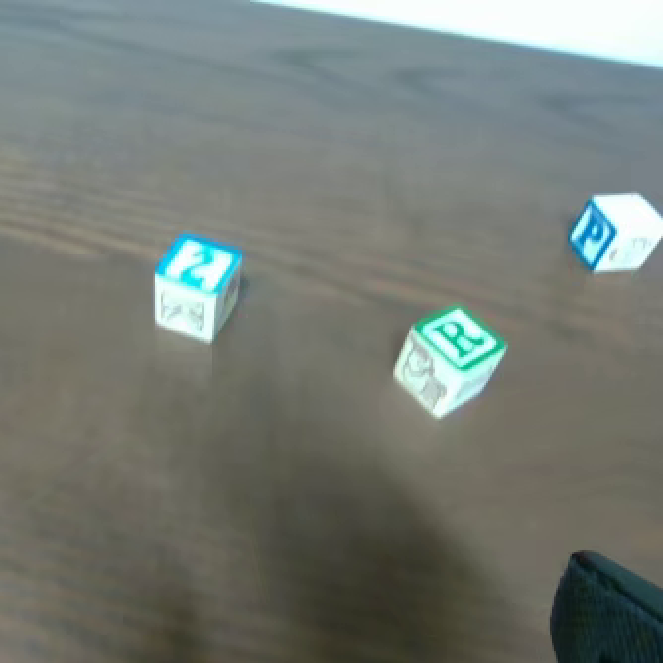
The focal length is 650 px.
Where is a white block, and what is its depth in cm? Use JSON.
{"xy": [618, 231], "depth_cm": 32.5}
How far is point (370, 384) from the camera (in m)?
0.28
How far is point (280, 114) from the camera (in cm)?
42.0
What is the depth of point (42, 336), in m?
0.28
